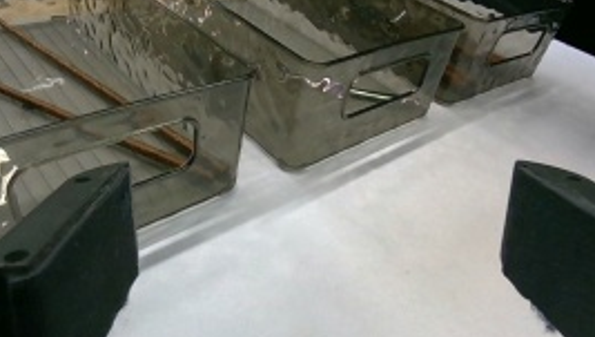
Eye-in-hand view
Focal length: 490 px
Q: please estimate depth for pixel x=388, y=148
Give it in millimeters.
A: 342 mm
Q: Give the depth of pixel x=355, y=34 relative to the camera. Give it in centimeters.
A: 42.3 cm
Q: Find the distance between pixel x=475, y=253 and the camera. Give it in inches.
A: 10.9 in
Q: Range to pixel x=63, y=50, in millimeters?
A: 364 mm
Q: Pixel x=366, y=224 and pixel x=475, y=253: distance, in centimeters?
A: 6.3 cm
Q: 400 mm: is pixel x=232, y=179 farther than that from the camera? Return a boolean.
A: false
